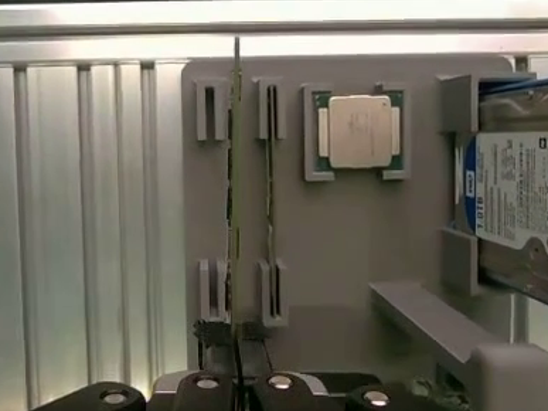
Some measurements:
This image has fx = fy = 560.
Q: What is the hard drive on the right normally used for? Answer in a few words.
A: Storing computer data
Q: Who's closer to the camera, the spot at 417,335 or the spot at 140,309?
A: The spot at 417,335.
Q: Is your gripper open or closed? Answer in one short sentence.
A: It is closed on a thin green board.
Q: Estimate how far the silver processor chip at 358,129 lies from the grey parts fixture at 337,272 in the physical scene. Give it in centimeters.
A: 9.0 cm.
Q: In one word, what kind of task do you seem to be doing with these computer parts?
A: Kitting
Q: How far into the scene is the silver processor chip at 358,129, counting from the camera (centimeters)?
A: 33.8 cm.
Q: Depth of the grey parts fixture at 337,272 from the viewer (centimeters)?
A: 36.0 cm.
